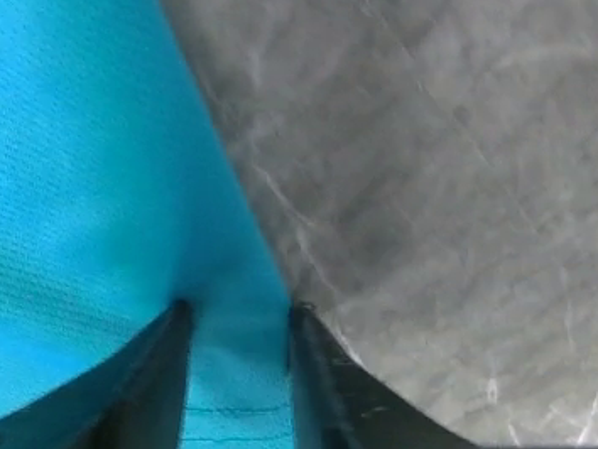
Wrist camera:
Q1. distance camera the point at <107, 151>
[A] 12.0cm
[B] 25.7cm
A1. [A] 12.0cm

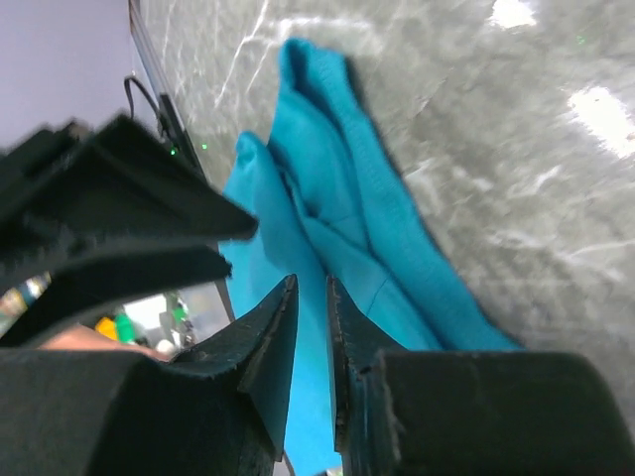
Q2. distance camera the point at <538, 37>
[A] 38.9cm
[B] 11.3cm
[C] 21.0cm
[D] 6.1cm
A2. [B] 11.3cm

